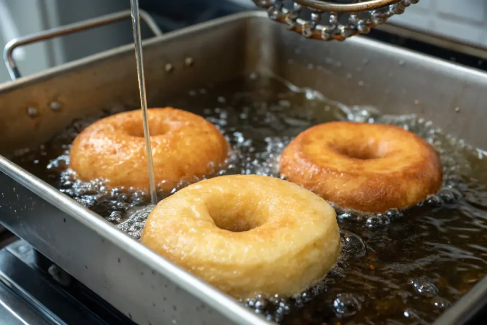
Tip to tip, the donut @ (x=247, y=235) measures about 0.088 meters.
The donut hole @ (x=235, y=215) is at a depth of 0.402 meters.
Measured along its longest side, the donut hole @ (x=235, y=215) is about 0.028 meters.
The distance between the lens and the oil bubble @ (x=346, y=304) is 0.364 meters.
